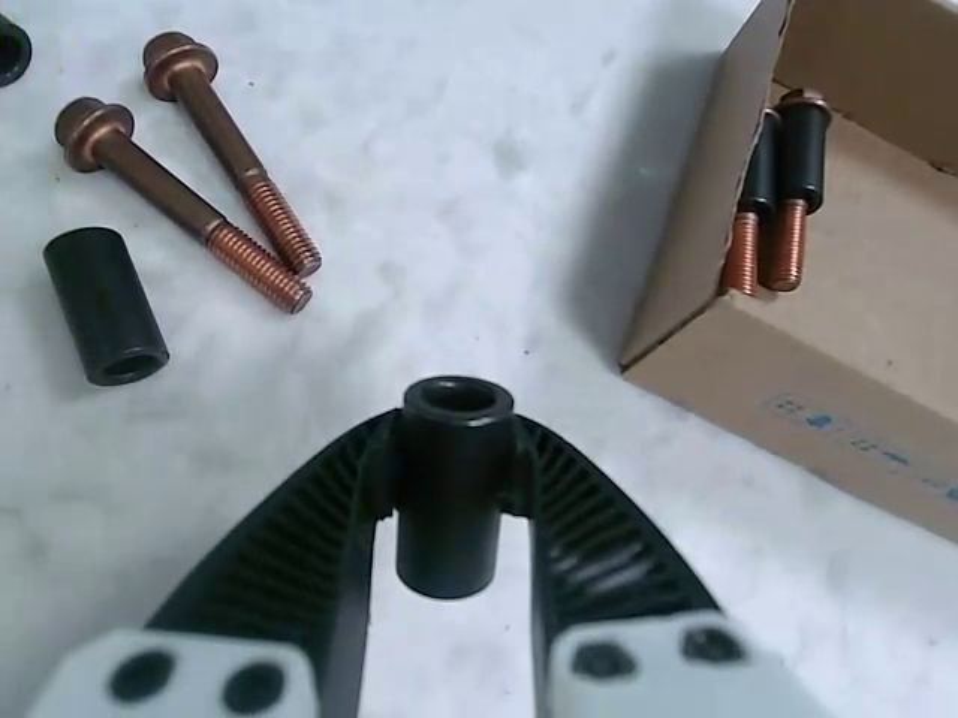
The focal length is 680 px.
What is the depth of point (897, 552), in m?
0.17
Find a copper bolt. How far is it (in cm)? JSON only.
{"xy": [95, 130], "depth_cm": 16.5}
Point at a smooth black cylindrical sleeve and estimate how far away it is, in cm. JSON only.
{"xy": [108, 313], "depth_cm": 14.8}
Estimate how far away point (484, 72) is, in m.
0.22
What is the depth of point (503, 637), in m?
0.15
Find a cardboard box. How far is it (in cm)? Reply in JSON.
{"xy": [833, 373], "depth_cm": 13.8}
